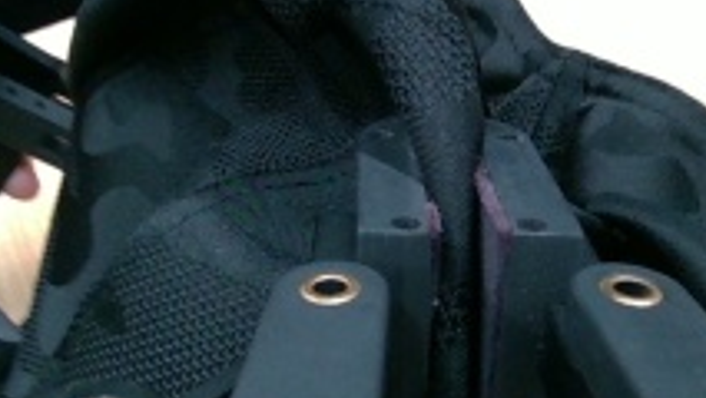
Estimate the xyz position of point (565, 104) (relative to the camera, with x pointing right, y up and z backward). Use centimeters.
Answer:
(4.1, 1.8, -13.6)

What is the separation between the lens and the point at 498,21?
15.5 cm

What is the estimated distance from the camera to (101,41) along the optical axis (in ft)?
0.511

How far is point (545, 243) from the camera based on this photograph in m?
0.078

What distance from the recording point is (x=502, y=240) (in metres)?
0.080

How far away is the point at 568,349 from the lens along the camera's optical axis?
7.2 centimetres

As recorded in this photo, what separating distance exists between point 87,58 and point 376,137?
0.089 metres

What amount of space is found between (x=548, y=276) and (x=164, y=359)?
0.046 m

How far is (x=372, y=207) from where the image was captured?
0.085 meters

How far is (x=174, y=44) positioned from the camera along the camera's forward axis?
14.9 cm

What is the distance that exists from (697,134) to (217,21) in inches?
3.59

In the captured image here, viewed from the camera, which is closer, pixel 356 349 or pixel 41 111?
pixel 356 349

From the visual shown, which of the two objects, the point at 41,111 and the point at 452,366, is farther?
the point at 41,111

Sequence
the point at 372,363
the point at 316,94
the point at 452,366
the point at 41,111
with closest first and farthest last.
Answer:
1. the point at 372,363
2. the point at 452,366
3. the point at 316,94
4. the point at 41,111

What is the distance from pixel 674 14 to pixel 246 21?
1.372 feet

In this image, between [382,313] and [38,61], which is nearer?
[382,313]

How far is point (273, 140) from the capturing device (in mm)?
123

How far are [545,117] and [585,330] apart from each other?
7.2 centimetres

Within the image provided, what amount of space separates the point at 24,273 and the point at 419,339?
1.072 ft

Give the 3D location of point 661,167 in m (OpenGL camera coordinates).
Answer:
(0.048, 0.005, -0.109)

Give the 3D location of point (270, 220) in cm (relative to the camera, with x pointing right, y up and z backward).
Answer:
(-1.2, -0.3, -10.3)

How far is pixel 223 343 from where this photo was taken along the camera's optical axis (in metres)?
0.088

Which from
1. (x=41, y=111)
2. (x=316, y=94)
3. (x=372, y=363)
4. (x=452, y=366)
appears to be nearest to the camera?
(x=372, y=363)
